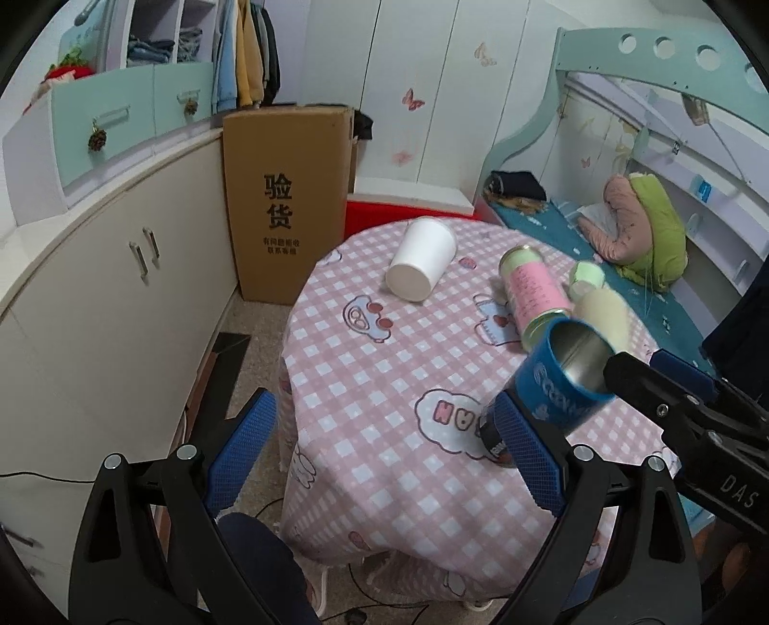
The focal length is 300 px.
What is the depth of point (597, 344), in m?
0.157
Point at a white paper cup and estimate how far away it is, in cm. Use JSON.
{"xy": [428, 246], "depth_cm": 32.3}
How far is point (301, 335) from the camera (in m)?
0.277
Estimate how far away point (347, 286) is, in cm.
34.2
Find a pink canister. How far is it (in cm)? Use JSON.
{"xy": [538, 300], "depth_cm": 27.7}
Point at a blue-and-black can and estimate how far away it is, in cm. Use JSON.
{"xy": [559, 382], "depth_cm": 13.7}
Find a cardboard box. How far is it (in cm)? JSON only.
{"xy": [287, 157], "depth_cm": 85.1}
